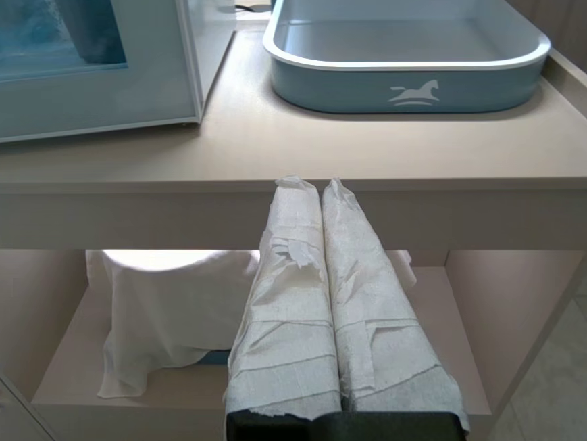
How do the spot at (569, 118) and the spot at (117, 385) compare, which is closer to the camera? Reply in plain English. -> Weighing the spot at (569, 118) against the spot at (117, 385) for camera distance, the nearer is the spot at (569, 118).
Where along the depth axis is the spot at (475, 79), counting from the camera? I need it in cm. Reply in plain English. -> The distance between the lens and the spot at (475, 79) is 49.2 cm.
Need depth of the spot at (69, 210) from the camera. I need it in cm. Reply in plain English. -> The distance from the camera to the spot at (69, 210) comes out to 46.0 cm.
Guess how far the spot at (411, 131) is from the lens. I need it in cm. Reply in plain English. -> In camera coordinates, the spot at (411, 131) has a depth of 49.3 cm.
